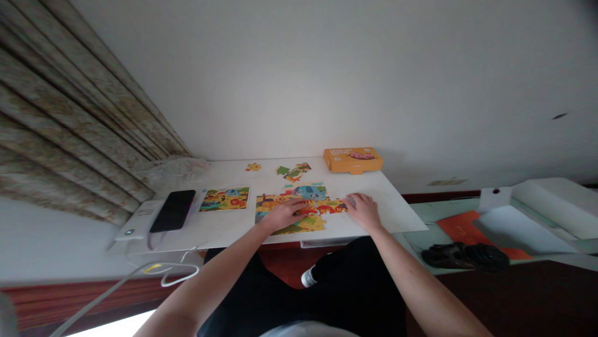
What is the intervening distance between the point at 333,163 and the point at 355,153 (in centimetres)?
12.9

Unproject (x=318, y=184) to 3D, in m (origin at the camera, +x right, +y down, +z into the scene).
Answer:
(0.085, 0.079, 0.574)

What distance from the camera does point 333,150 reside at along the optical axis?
678 mm

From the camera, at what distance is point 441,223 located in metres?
0.725

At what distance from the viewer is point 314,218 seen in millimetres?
460

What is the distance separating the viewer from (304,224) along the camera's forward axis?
0.446m

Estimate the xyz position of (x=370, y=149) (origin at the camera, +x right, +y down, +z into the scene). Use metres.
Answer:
(0.346, -0.121, 0.678)

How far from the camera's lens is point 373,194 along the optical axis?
53.5cm

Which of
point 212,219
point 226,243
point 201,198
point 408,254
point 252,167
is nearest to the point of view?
point 408,254

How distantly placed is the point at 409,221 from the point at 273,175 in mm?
510

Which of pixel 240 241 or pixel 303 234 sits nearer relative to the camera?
pixel 240 241

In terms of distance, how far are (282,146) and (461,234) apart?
3.131ft

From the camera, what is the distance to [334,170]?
61.2 cm

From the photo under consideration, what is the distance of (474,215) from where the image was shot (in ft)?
1.948

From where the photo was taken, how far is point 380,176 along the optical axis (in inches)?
24.35

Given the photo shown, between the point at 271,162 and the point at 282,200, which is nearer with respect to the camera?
the point at 282,200

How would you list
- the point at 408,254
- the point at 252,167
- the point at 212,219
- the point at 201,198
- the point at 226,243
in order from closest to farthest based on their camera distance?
the point at 408,254 < the point at 226,243 < the point at 212,219 < the point at 201,198 < the point at 252,167

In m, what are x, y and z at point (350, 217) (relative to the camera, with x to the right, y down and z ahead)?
(0.173, 0.205, 0.464)

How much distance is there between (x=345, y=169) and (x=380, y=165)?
6.28 inches

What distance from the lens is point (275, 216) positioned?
398 mm

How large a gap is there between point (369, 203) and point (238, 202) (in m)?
0.432

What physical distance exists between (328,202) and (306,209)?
0.290 ft

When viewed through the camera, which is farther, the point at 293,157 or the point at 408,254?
the point at 293,157
